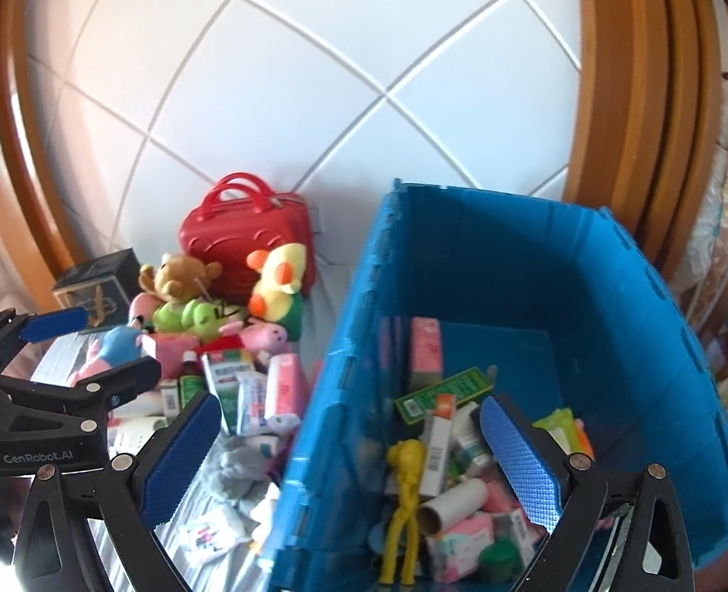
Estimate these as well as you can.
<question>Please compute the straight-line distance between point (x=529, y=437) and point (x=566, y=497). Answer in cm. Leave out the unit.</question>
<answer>2</answer>
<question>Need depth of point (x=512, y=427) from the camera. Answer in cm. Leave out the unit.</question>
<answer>8</answer>
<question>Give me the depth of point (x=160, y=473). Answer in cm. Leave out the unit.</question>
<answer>6</answer>
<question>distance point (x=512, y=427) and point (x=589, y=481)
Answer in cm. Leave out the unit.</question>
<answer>3</answer>
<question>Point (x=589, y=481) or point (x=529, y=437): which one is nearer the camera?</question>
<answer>point (x=589, y=481)</answer>
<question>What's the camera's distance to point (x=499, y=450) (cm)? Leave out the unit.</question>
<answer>9</answer>
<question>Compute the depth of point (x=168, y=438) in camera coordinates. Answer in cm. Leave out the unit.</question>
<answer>7</answer>
